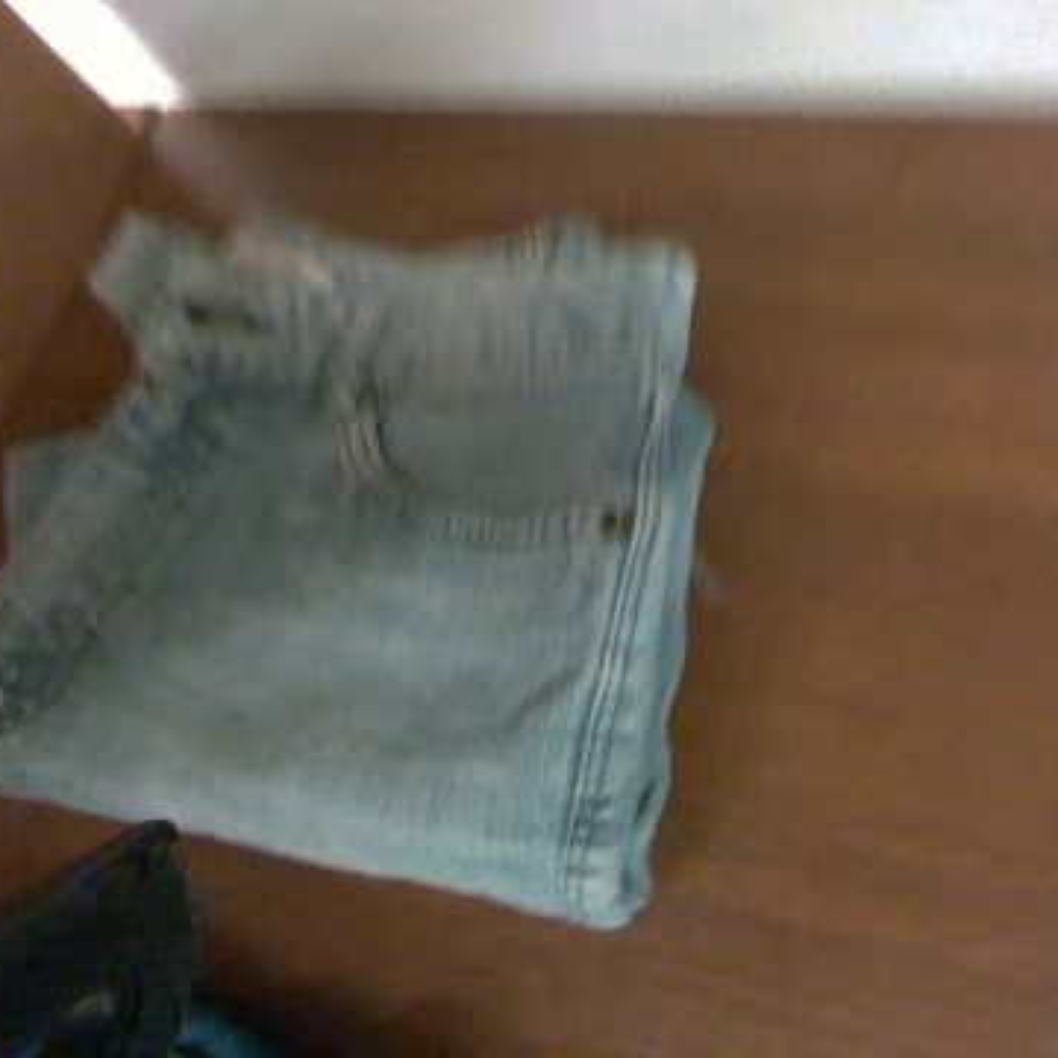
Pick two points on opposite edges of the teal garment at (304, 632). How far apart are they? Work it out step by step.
Physical span ~ 20.5 cm
Opposite edges: (257, 844), (391, 251)
Span in the image = sqrt((391 - 257)**2 + (844 - 251)**2) = 608 px
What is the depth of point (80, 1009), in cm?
7.8
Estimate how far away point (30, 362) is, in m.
0.419
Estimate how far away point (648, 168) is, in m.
0.370
